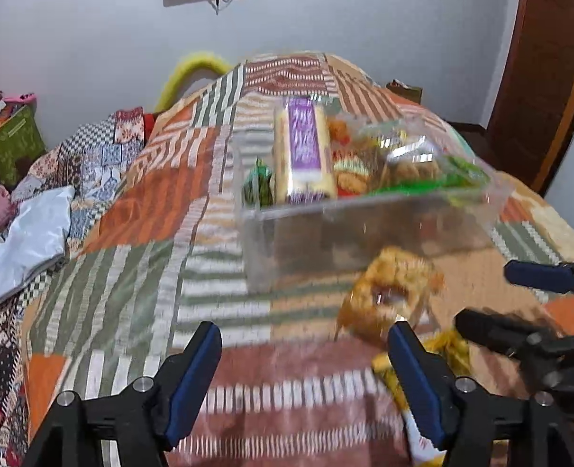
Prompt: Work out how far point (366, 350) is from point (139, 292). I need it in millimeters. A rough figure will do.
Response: About 190 mm.

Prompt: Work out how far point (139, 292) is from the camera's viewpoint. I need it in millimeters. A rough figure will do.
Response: About 226 mm.

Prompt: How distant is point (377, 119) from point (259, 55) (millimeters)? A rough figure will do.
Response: About 406 mm.

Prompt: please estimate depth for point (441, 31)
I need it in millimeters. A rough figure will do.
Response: About 1360 mm.

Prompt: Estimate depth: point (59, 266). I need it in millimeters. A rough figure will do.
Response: About 439 mm.

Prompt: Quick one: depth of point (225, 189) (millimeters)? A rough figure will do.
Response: About 352 mm.

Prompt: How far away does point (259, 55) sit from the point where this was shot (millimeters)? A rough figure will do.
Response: About 674 mm.

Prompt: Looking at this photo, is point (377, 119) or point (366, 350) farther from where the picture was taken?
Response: Point (377, 119).

